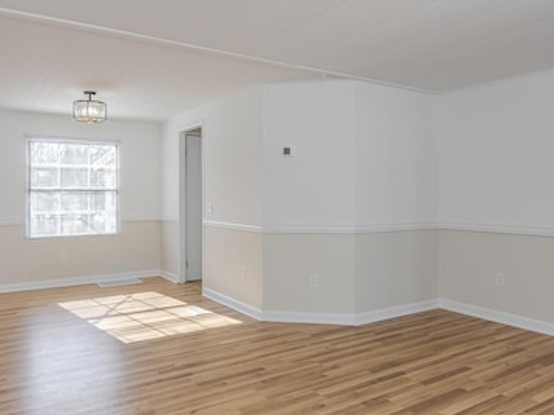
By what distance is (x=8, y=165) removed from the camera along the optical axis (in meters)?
6.18

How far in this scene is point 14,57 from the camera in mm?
3810

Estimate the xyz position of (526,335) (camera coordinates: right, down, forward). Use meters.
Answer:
(2.22, 1.14, 4.25)

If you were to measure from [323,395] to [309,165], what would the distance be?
2350mm

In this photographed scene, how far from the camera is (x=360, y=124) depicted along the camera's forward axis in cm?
467

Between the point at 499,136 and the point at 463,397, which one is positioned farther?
the point at 499,136

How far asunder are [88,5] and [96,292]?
4.23m

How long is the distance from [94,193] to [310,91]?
12.5 feet

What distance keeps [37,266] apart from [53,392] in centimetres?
382

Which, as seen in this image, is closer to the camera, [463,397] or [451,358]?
[463,397]

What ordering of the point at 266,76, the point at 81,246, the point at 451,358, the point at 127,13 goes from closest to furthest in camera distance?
the point at 127,13
the point at 451,358
the point at 266,76
the point at 81,246

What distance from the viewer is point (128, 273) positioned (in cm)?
707

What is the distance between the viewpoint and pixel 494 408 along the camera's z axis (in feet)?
9.23

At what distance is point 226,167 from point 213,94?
0.81 m

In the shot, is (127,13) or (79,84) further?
(79,84)

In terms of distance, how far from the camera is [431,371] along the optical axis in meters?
3.41

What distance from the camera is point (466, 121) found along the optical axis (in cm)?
499

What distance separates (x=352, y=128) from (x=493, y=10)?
6.25 feet

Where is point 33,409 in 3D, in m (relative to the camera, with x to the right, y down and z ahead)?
(-1.43, 1.18, 2.79)

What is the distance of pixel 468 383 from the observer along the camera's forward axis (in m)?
3.18

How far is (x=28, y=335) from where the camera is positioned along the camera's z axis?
426cm

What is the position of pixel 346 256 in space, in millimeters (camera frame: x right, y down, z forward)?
(677, 482, 4661)

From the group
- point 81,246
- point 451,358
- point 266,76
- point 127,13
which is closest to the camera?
point 127,13
